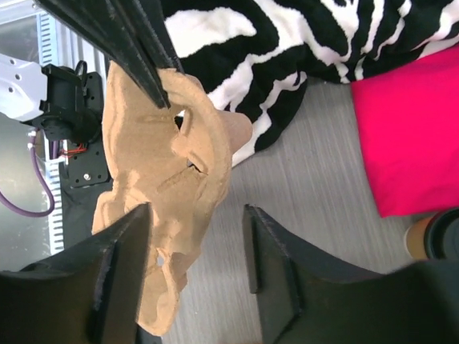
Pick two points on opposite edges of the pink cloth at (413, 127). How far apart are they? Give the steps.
True size ≈ 20.9 cm
Edges: (405, 67), (425, 211)
Size in the image = √((425 - 405)² + (211 - 67)²) = 145 px
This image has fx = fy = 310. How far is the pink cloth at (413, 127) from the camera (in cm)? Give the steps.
Depth = focal length × true size / size in the image = 310 × 20.9 / 145 = 44.7 cm
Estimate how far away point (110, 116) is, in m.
0.192
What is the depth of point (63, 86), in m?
0.414
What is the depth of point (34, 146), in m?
0.549
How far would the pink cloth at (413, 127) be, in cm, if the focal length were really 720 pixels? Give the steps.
Depth = focal length × true size / size in the image = 720 × 20.9 / 145 = 103.8 cm
